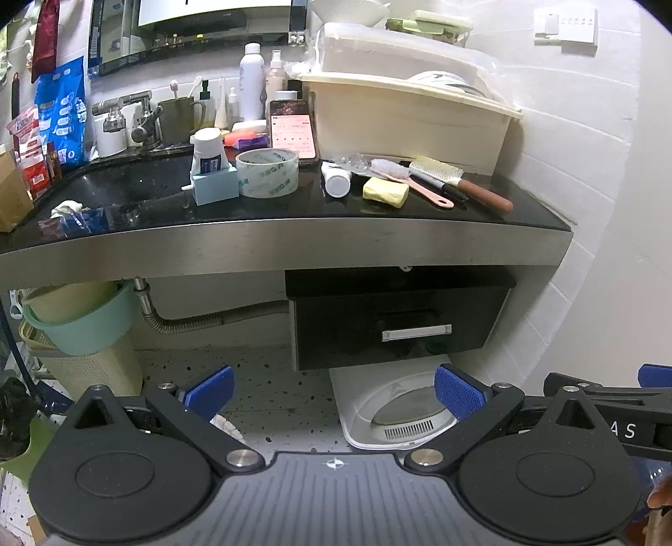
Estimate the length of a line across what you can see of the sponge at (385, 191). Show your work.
Actual size ≈ 5.5 cm
Endpoints: (363, 186), (407, 197)
Size in the image = √((407 - 363)² + (197 - 186)²) = 45 px
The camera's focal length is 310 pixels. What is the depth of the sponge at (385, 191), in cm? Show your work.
Depth = focal length · actual size / size in the image = 310 · 5.5 / 45 = 37.9 cm
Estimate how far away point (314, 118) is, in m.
0.49
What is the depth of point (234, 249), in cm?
33.5
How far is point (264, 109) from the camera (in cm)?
63.0
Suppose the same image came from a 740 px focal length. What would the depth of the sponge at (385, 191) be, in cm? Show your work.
Depth = focal length · actual size / size in the image = 740 · 5.5 / 45 = 90.4 cm
